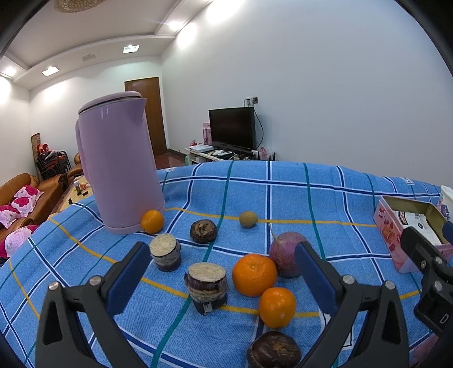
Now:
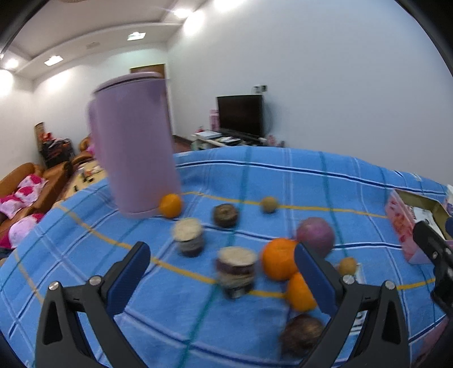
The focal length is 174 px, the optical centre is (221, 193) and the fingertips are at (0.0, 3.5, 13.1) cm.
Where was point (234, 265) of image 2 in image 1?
[201, 281]
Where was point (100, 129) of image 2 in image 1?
[85, 148]
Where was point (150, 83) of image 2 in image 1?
[133, 102]
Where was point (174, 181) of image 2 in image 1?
[158, 197]
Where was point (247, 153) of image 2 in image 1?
[229, 168]
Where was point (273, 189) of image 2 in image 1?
[254, 203]
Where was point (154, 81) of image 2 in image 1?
[136, 100]
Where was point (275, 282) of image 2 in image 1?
[246, 298]
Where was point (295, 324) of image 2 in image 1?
[263, 340]
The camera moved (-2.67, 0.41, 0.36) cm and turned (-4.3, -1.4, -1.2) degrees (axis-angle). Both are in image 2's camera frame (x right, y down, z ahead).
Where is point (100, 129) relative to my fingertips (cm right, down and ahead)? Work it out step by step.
Same point in image 1: (85, 148)
Lens distortion: too large to triangulate
Depth by eye ≈ 19.3 cm
Right of the camera ≈ -17.4 cm
Down from the camera ≈ -9.3 cm
From the fingertips = (right, down, depth) - fingertips = (-17.4, -9.3, 19.3) - (0.0, 3.5, 13.1) = (-17.4, -12.8, 6.2) cm
Is that point where the fingertips would close? no
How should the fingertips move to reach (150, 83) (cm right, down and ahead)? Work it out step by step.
Same point in image 1: (133, 102)
Lens distortion: too large to triangulate
Depth by eye ≈ 19.4 cm
Right of the camera ≈ -10.0 cm
Down from the camera ≈ -15.7 cm
From the fingertips = (right, down, depth) - fingertips = (-10.0, -15.7, 19.4) - (0.0, 3.5, 13.1) = (-10.0, -19.2, 6.3) cm
Is that point where the fingertips would close? no
